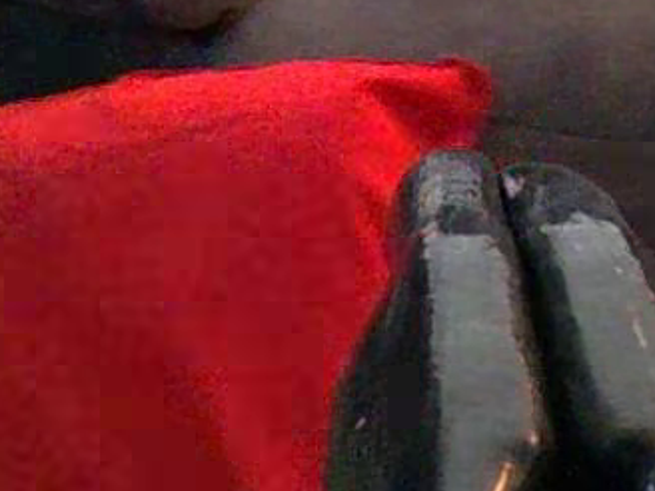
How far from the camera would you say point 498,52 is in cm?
44.6

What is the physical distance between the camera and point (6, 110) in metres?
0.435

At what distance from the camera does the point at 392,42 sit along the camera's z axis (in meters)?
0.463

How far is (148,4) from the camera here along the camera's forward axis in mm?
454

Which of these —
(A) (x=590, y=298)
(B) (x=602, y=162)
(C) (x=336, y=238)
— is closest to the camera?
(A) (x=590, y=298)

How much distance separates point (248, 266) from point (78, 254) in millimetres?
83

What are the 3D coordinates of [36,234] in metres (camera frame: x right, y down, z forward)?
(-0.136, -0.006, 0.398)

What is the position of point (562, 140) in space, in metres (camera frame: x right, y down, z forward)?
(0.133, -0.060, 0.441)

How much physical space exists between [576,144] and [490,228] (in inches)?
15.52

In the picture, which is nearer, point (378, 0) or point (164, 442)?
point (164, 442)

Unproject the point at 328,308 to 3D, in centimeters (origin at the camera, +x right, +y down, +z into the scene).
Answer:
(0.1, 2.8, 37.0)

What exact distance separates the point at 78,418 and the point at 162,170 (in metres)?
0.123

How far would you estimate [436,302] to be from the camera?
0.201 ft

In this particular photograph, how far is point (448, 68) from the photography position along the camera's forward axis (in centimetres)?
40.1

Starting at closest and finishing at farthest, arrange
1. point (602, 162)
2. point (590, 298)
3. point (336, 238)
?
point (590, 298)
point (336, 238)
point (602, 162)

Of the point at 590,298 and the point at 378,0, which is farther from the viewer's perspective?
the point at 378,0

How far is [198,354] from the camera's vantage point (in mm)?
374

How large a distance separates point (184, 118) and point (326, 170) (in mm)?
74

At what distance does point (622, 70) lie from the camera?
16.77 inches

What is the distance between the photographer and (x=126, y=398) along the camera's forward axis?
0.386 metres

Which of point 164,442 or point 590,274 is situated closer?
point 590,274

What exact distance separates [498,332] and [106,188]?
1.144ft
